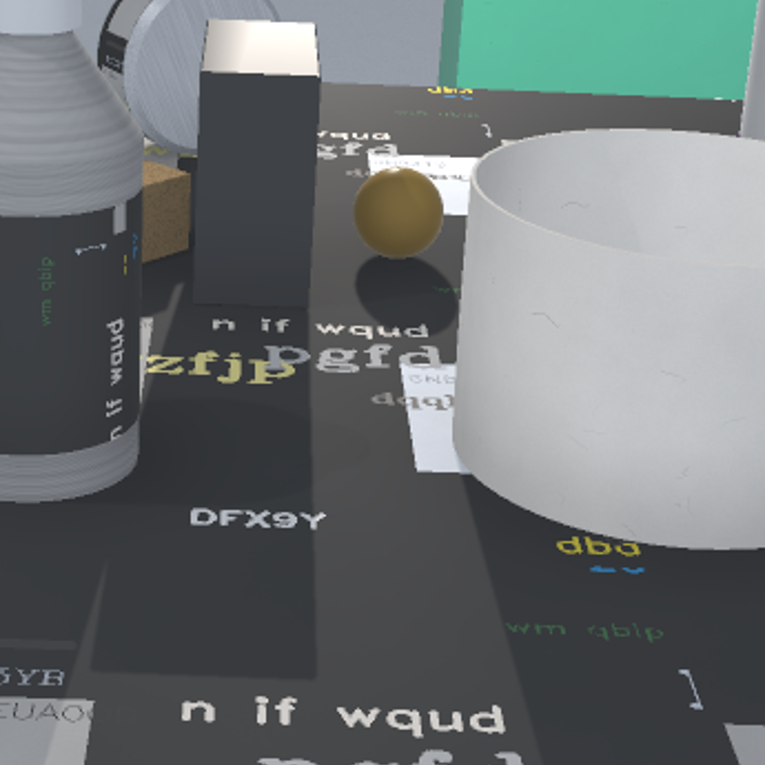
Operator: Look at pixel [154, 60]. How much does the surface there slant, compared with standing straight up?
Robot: 0°
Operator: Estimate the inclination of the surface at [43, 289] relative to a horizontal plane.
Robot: 90°
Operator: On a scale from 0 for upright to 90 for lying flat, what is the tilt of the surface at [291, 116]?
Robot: 0°
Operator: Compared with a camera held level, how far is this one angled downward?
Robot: 23°
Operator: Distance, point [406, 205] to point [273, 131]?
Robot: 8 cm
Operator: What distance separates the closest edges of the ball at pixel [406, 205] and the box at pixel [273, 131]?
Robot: 2 cm
